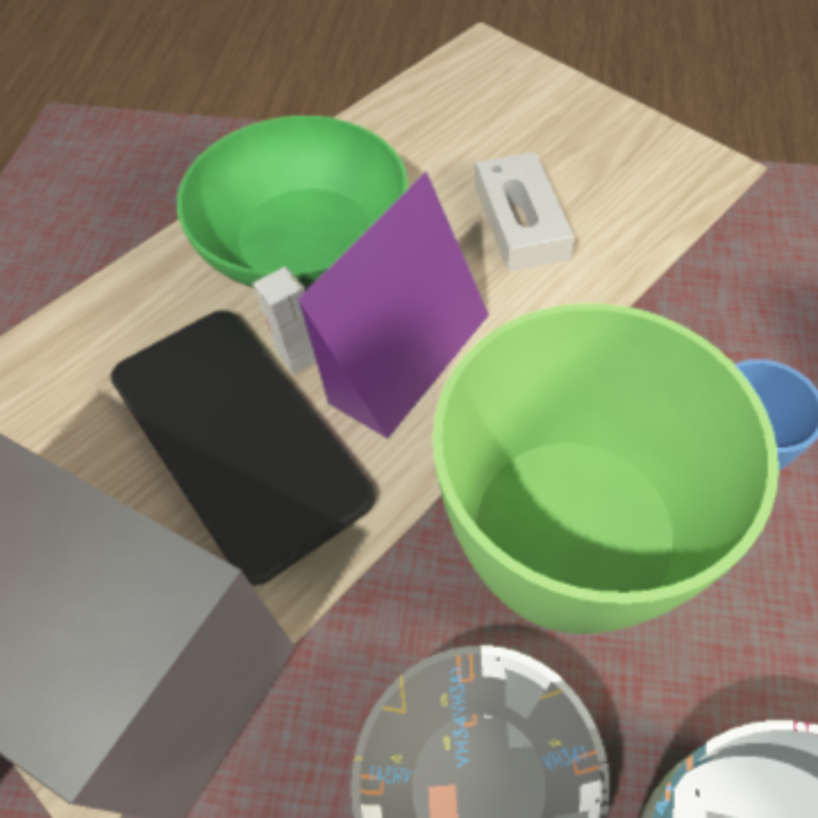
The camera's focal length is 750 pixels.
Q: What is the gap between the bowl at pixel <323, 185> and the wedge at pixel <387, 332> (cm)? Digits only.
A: 2
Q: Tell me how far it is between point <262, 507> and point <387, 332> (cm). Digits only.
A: 10
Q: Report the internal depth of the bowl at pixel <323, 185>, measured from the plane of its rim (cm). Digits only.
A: 3
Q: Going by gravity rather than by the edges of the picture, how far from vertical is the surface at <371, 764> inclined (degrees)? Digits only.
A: 29
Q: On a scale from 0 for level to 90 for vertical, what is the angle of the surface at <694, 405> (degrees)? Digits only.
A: 83
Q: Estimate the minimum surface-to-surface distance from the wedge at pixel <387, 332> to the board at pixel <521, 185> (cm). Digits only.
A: 3
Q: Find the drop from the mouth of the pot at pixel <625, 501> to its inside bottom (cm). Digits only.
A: 8
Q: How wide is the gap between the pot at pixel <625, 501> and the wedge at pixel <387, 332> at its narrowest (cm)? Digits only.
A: 5
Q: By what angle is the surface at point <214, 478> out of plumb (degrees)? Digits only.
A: 90
